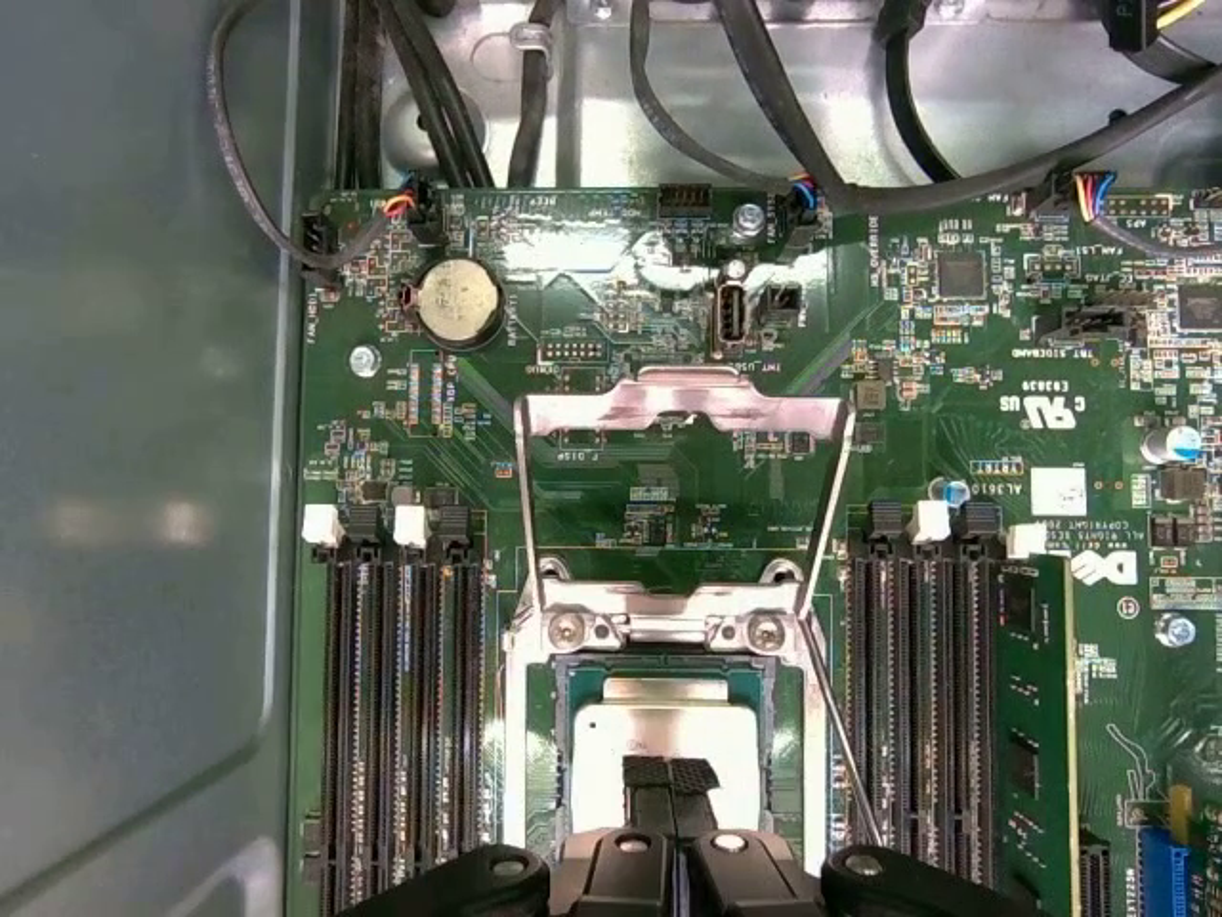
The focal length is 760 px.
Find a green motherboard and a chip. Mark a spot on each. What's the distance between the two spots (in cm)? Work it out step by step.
Green motherboard: pixel (930, 430), depth ≈ 18.2 cm
Chip: pixel (961, 268), depth ≈ 18.4 cm
Gap across the image ≈ 4.1 cm
Depth gap = 18.4 - 18.2 = 0.2 cm
Straight-line distance = √(gap across the image² + depth gap²) = √(4.1² + 0.2²) = 4.1 cm
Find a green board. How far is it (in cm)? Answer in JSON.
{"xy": [936, 319], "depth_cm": 18.4}
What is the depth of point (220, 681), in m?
0.16
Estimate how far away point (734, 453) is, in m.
0.18
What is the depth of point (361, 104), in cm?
20.6
